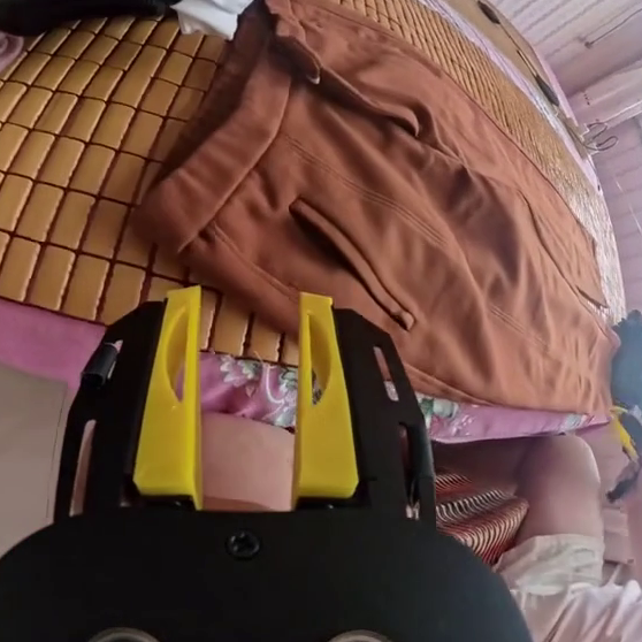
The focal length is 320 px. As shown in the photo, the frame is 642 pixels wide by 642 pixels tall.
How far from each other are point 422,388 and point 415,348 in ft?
0.11

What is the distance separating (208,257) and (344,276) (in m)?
0.10

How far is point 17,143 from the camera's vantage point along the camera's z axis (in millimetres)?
129

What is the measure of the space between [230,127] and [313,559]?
0.753 feet

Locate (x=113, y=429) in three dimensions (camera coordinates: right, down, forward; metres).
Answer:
(-0.047, 0.027, 0.064)

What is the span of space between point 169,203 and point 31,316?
0.11 meters

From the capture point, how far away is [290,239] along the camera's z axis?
21.0 centimetres

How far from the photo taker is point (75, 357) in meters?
0.16

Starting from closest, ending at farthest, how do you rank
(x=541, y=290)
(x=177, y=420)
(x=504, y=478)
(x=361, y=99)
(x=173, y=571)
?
(x=173, y=571)
(x=177, y=420)
(x=361, y=99)
(x=541, y=290)
(x=504, y=478)

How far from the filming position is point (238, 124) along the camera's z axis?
19.1cm

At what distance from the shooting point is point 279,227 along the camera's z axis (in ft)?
0.68

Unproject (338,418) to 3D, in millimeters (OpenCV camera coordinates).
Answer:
(5, 24, 80)

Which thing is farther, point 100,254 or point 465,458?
point 465,458

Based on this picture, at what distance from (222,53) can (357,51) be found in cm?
17.9

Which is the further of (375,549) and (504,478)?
(504,478)

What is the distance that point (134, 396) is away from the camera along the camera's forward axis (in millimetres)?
72

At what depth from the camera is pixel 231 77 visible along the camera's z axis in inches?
8.09

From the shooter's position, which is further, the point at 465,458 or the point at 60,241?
the point at 465,458

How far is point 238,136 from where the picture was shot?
0.19m

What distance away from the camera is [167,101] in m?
0.19

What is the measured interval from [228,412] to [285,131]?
0.681 feet

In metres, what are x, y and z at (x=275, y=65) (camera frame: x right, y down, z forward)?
(-0.028, -0.212, 0.214)

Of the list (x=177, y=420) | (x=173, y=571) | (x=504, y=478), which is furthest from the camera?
(x=504, y=478)
